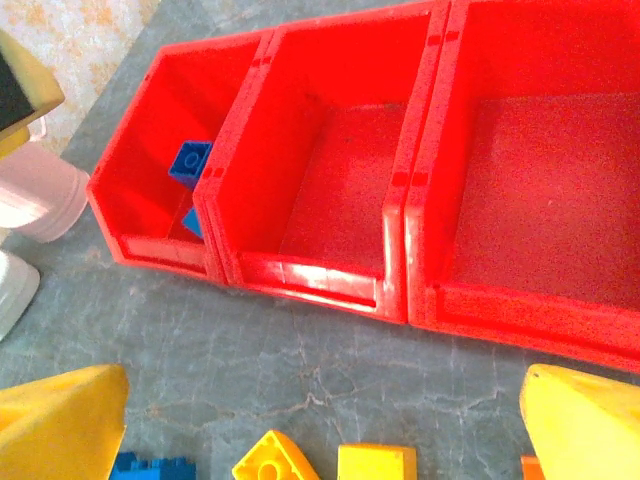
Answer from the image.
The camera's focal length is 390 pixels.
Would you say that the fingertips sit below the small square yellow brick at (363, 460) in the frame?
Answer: nope
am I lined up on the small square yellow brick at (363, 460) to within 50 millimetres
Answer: nope
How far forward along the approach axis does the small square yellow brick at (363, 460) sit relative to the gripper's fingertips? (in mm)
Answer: 49 millimetres
